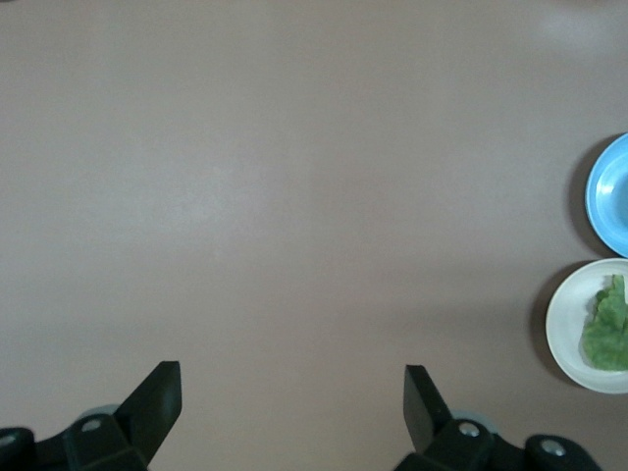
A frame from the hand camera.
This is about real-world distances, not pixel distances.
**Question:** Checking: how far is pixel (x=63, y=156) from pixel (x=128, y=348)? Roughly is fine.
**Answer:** 318 mm

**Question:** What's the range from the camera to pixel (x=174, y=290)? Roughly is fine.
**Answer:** 591 mm

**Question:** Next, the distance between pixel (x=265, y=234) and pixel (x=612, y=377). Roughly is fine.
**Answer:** 564 mm

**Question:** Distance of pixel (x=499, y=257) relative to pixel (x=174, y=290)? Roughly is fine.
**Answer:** 503 mm

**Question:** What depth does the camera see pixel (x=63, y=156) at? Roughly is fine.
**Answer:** 589 mm

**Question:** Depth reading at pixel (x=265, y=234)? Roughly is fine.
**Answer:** 584 mm

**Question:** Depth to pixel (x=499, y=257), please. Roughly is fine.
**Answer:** 575 mm

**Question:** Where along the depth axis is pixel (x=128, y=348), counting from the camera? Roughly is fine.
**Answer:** 597 mm

